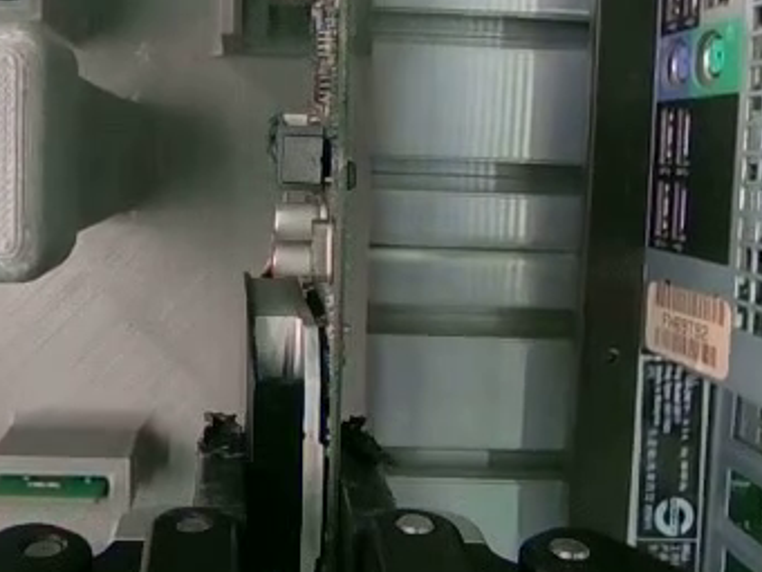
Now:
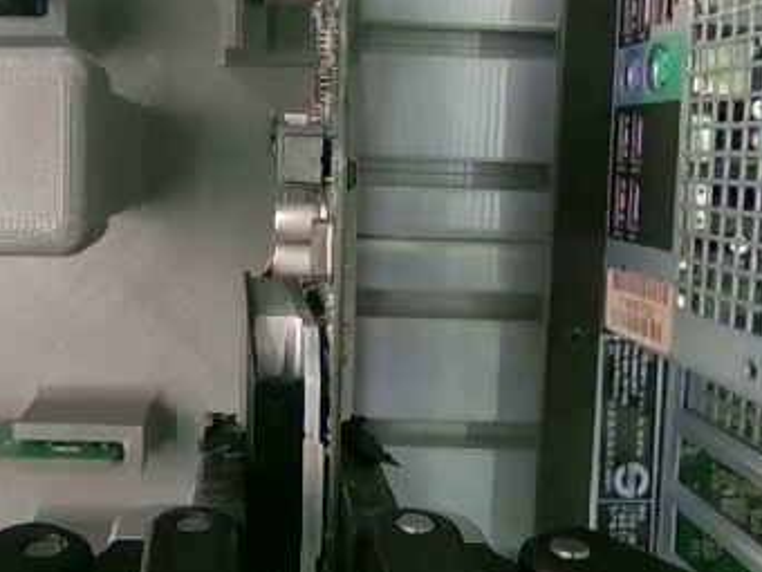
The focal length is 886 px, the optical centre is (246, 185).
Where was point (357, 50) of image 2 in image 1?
[365, 42]
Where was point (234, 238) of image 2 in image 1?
[230, 247]
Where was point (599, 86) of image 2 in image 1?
[637, 79]
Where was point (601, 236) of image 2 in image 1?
[641, 246]
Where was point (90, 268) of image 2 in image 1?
[73, 280]
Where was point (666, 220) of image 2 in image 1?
[722, 229]
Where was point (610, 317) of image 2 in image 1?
[651, 336]
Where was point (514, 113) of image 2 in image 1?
[542, 109]
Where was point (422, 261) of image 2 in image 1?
[440, 273]
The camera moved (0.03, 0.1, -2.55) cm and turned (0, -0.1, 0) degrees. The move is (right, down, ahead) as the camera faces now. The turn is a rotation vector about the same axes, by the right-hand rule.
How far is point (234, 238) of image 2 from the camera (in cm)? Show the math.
In image 1: (230, 247)
Lens distortion: small
Corrected for the turn = (230, 247) rotated by (0, 0.1, 0) degrees = (232, 247)
Parallax in y = 247 - 238 = 9 px, too small to triangulate
Depth by eye ~ 26.3 cm
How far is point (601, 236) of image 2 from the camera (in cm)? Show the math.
In image 1: (641, 246)
Lens distortion: small
Corrected for the turn = (641, 246) rotated by (0, 0.1, 0) degrees = (643, 246)
Parallax in x = 643 - 601 = 42 px
Pixels from centre = 643 - 246 = 397 px
Depth = (focal length * move right - pixels from centre * move ahead) / parallax = (886 * 0.03 - 397 * (-2.55)) / 42 = (26.58 - (-1012.35)) / 42 = 1038.93 / 42 = 24.7 cm
